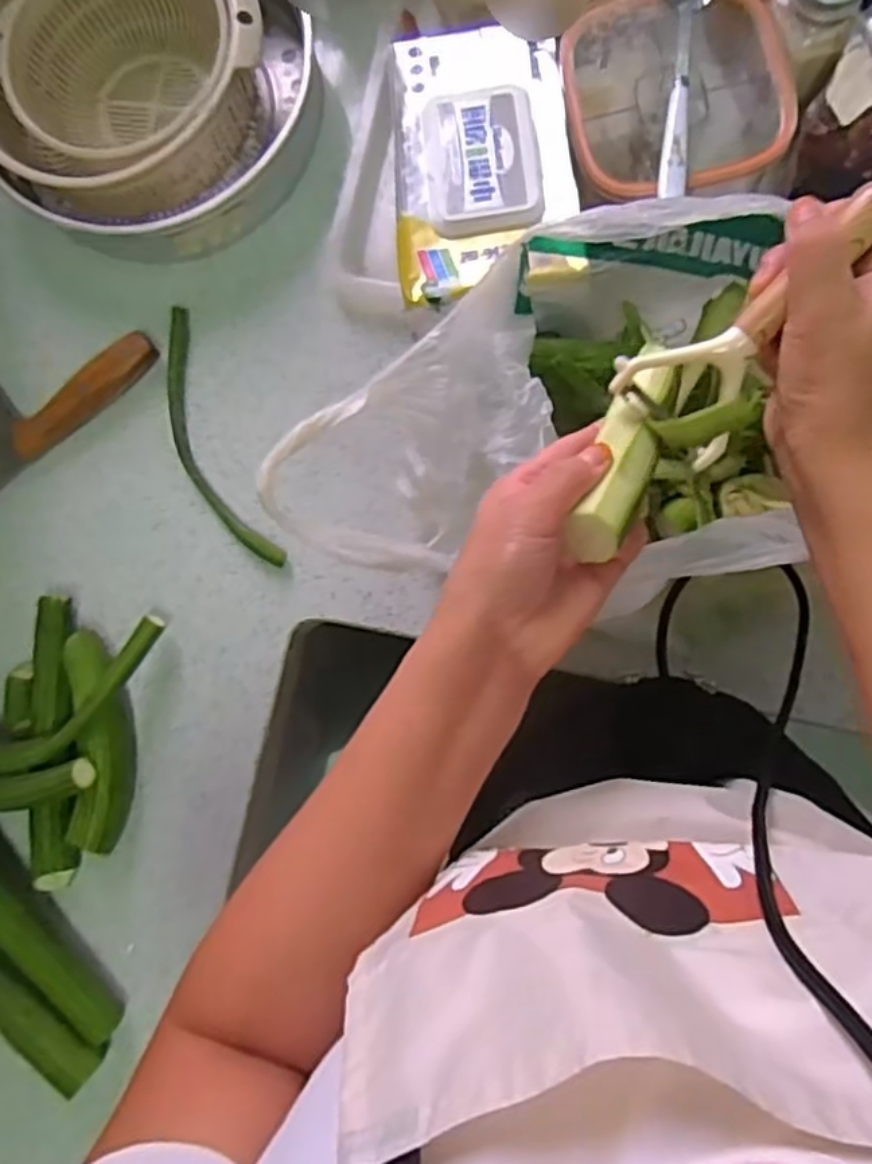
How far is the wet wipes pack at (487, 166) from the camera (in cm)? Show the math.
Opposite edges: (462, 29), (460, 296)
Physical size ≈ 17.0 cm
Size in the image = √((462 - 460)² + (296 - 29)²) = 267 px
Focal length ≈ 820 px
Distance = focal length · physical size / size in the image = 820 · 17.0 / 267 = 52.2 cm
